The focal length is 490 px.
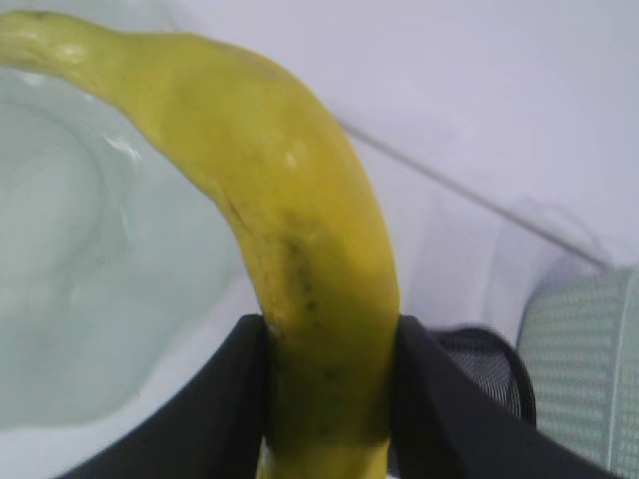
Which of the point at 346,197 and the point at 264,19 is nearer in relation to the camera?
the point at 346,197

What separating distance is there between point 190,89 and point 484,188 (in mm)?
364

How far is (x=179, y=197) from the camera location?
281mm

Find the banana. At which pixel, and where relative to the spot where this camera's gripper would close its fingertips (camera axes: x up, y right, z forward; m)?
[300, 199], offset (0.036, -0.006, -0.030)

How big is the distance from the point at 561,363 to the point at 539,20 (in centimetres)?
33.0

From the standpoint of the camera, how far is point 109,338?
0.871 feet

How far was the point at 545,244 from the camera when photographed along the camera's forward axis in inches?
17.40

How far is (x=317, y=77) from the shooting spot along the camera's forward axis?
14.05 inches

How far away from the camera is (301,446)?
98 mm

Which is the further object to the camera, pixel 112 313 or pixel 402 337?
pixel 112 313

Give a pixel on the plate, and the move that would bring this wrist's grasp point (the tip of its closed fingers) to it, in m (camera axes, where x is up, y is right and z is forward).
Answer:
[59,249], offset (0.018, -0.139, 0.140)

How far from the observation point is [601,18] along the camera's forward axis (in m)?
0.538

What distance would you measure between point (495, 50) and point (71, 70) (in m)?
0.427

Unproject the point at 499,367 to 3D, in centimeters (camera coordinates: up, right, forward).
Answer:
(-7.9, 9.8, 26.9)

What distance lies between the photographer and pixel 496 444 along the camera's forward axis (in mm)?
69

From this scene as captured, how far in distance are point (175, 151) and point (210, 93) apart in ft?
0.043

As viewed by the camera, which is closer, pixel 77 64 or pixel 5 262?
pixel 77 64

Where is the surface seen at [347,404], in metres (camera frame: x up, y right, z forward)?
(-0.036, 0.006, 0.097)

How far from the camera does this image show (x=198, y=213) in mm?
286
